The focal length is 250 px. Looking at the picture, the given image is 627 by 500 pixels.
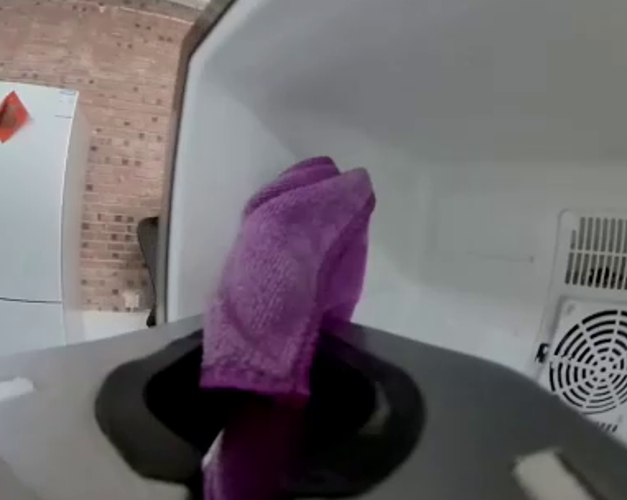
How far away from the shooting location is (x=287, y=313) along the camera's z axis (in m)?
0.081

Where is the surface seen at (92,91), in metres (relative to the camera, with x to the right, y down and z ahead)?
(-1.228, -0.853, 0.872)

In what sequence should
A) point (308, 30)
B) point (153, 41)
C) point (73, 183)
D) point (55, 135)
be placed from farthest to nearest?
point (153, 41) → point (73, 183) → point (55, 135) → point (308, 30)

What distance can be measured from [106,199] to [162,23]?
119.9 cm

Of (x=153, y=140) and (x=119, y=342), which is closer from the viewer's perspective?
(x=119, y=342)

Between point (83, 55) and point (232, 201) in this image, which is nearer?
point (232, 201)

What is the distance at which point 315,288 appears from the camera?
8.8cm

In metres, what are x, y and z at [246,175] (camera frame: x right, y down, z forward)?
(-0.028, -0.032, 0.100)

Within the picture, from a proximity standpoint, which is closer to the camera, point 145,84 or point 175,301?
point 175,301

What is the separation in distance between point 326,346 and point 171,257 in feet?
0.221

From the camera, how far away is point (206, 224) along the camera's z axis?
0.312ft

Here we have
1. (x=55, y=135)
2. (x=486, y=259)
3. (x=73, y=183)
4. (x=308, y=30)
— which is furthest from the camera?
(x=73, y=183)

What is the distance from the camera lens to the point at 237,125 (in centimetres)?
9.0

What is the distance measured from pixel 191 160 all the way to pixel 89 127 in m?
1.471

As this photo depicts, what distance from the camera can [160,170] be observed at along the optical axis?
1.240 meters

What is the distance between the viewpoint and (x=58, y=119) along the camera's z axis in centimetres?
51.5

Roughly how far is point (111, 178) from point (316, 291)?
60.95 inches

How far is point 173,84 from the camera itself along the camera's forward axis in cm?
114.2

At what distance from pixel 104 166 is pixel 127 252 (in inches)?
20.68

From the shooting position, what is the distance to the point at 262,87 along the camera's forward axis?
8.0 centimetres

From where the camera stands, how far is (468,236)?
0.191 meters

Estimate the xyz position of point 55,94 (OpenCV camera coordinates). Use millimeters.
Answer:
(-908, -514, 477)

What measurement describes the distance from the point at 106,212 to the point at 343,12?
1581 mm
